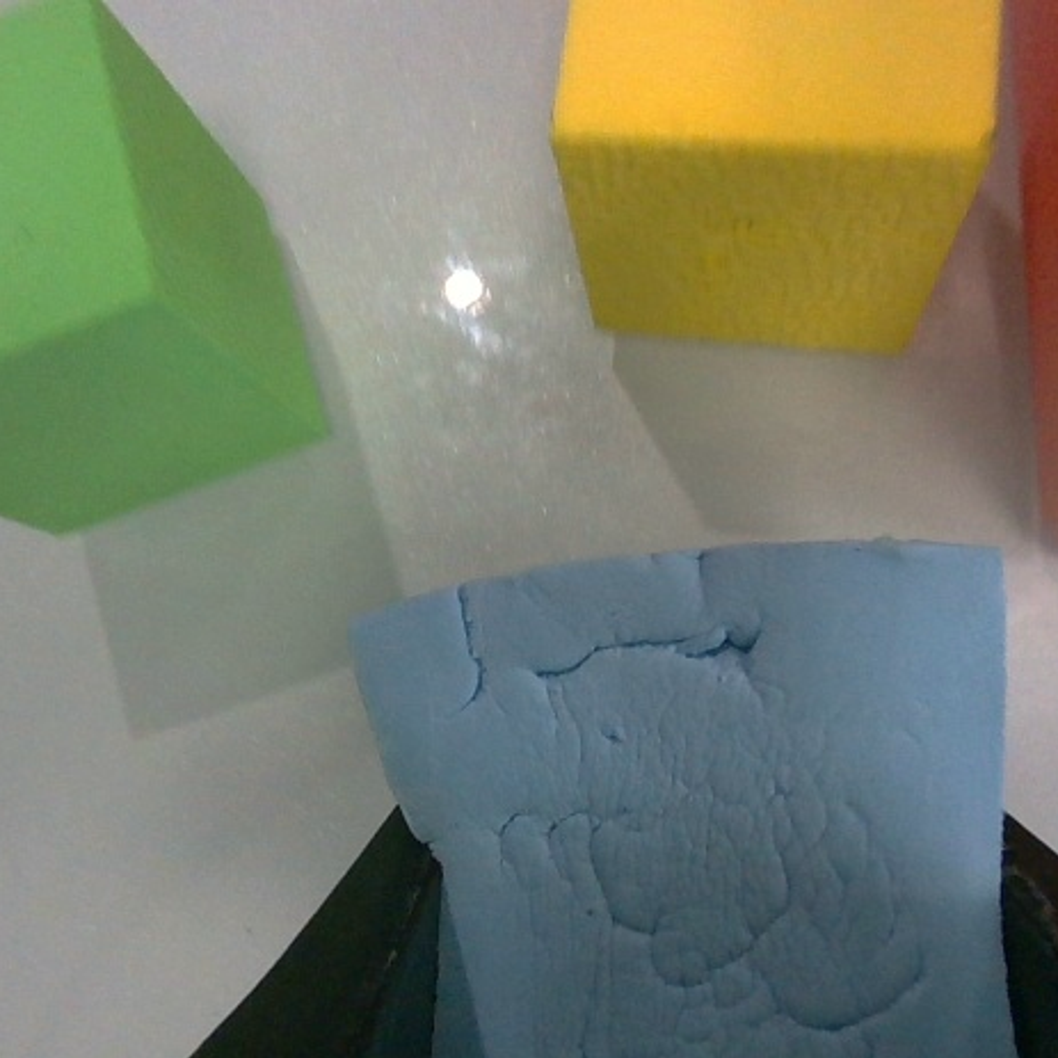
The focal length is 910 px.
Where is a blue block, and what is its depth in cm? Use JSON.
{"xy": [704, 848], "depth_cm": 7.7}
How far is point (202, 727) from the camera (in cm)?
18.3
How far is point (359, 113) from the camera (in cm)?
21.0
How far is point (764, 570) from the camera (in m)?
0.079
